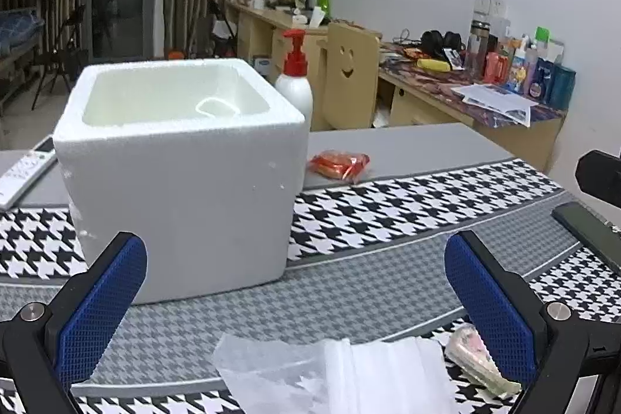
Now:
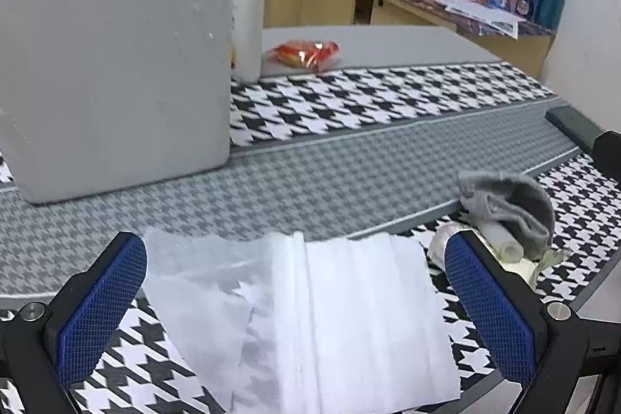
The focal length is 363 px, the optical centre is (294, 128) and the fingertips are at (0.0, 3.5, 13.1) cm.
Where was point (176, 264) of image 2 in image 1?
[249, 364]
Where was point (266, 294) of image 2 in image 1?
[322, 386]
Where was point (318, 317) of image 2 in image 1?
[362, 402]
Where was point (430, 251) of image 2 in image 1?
[447, 350]
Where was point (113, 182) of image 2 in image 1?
[185, 291]
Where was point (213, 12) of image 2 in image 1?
[286, 169]
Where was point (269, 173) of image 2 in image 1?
[317, 286]
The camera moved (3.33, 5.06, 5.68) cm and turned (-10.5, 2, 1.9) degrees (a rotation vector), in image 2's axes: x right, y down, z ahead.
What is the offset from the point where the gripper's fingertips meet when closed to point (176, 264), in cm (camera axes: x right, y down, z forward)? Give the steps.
Same point in image 1: (249, 364)
Lens distortion: noticeable, but triangulation still works here
Corrected for the turn = (249, 364) rotated by (10.5, -2, -1.9) degrees = (247, 281)
Parallax in x = 247 − 176 = 71 px
Pixels from centre = 247 − 294 = -47 px
Depth = (focal length × move right − pixels from centre × move ahead) ÷ parallax = (363 × 3.33 − (-47) × 5.68) ÷ 71 = (1208.79 − (-266.96)) ÷ 71 = 1475.75 ÷ 71 = 20.8 cm
Right of the camera ≈ -7.4 cm
Down from the camera ≈ 8.6 cm
Offset = (right, down, depth) − fingertips = (-7.4, 8.6, 20.8) − (0.0, 3.5, 13.1) = (-7.4, 5.1, 7.7) cm
Is that point where the fingertips would close? no
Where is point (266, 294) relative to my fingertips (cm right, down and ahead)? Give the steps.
Same point in image 1: (322, 386)
Lens distortion: too large to triangulate
Estimated depth ≈ 18.9 cm
Right of the camera ≈ -1.6 cm
Down from the camera ≈ 9.4 cm
Offset = (right, down, depth) − fingertips = (-1.6, 9.4, 18.9) − (0.0, 3.5, 13.1) = (-1.6, 5.9, 5.8) cm
Is that point where the fingertips would close? no
